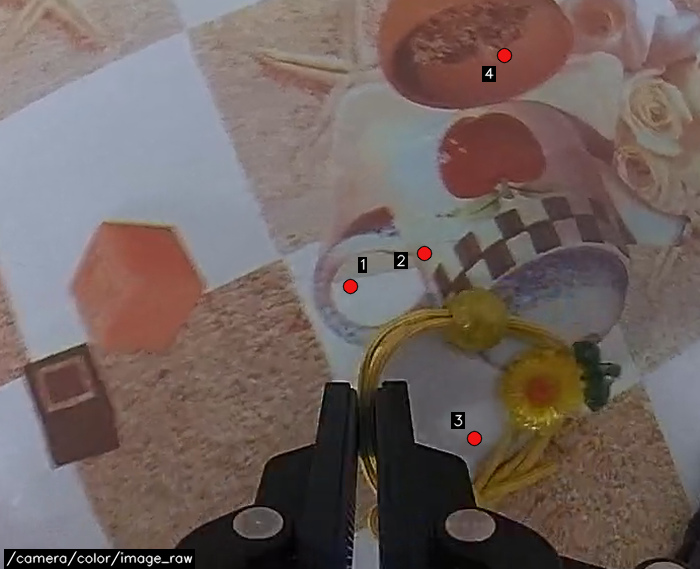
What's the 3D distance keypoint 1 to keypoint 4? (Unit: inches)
2.8 inches
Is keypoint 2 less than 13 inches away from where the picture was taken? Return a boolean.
True
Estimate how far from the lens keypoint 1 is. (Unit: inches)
5.6 inches
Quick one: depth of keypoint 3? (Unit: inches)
5.4 inches
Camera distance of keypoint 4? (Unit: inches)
5.9 inches
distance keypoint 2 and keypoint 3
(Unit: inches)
1.7 inches
